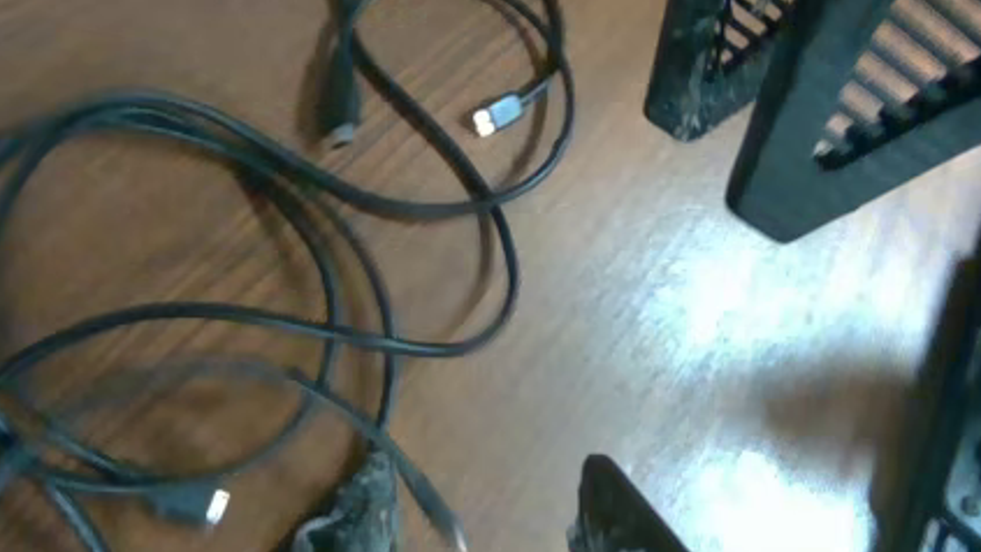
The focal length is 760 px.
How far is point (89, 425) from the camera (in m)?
0.283
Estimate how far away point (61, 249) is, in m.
0.301
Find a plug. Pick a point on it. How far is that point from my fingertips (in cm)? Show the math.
Where the fingertips would meet: at (495, 490), depth: about 9.5 cm
Plug: at (189, 504), depth: about 28.5 cm
Ahead = object depth - fingertip depth = 28.5 - 9.5 = 19.0 cm
Right of the fingertips: about -11.9 cm
Down from the fingertips: about 7.3 cm
Straight-line distance = sqrt(ahead^2 + right^2 + down^2) = sqrt(19.0^2 + (-11.9)^2 + 7.3^2) = 23.6 cm
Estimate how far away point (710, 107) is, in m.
0.177
